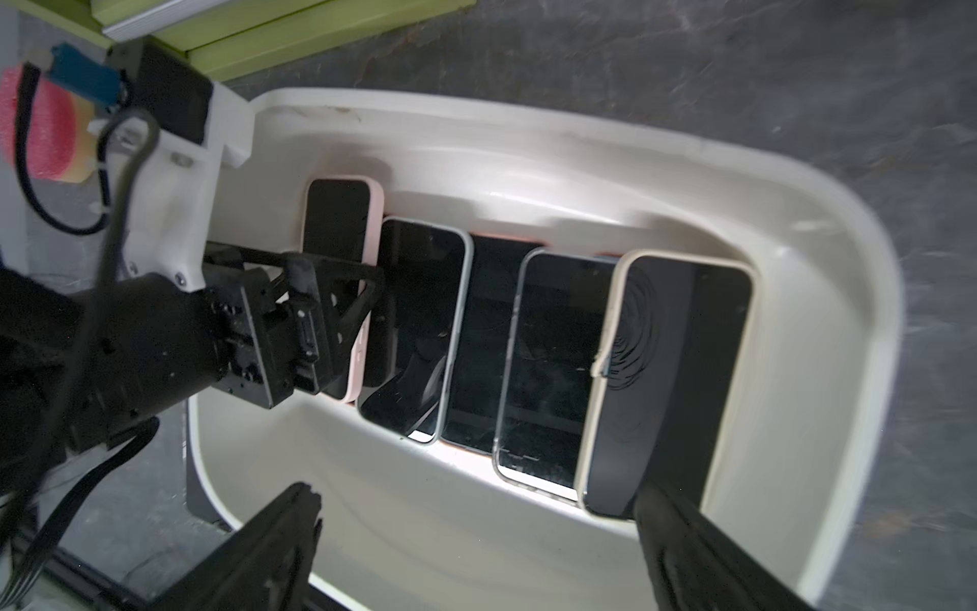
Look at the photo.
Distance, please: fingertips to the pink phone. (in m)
approx. 0.215 meters
